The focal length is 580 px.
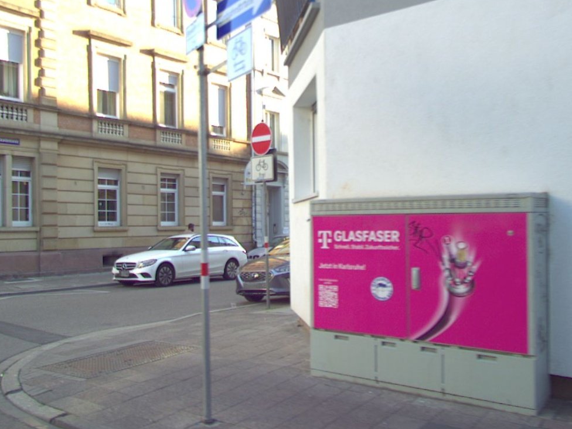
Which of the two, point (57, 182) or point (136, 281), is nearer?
point (136, 281)

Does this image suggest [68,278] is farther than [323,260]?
Yes

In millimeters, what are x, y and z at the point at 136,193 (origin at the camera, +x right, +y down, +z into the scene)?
(-5467, -765, 21077)

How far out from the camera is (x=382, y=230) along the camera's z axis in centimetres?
519

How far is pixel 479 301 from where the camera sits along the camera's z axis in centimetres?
470

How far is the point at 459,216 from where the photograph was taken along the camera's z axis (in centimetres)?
483

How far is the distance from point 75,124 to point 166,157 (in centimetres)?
408

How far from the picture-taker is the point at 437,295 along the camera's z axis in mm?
4909

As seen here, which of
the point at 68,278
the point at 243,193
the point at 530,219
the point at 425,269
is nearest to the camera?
the point at 530,219

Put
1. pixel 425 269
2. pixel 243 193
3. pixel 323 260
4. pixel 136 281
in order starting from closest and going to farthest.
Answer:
pixel 425 269 → pixel 323 260 → pixel 136 281 → pixel 243 193

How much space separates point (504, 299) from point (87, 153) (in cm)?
1722

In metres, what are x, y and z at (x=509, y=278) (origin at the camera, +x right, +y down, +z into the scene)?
(1.69, 0.47, 4.59)

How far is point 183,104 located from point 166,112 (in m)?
0.80

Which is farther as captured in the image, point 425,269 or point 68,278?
point 68,278

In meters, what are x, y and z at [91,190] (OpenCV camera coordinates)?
(-6.63, -0.79, 19.49)

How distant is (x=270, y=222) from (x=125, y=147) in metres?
9.60

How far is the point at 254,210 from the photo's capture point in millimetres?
26423

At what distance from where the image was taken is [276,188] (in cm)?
2817

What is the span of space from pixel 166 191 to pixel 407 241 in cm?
1842

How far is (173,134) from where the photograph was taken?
73.8 ft

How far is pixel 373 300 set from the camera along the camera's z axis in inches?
206

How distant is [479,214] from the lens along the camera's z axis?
4711 mm

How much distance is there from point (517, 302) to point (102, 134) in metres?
17.6
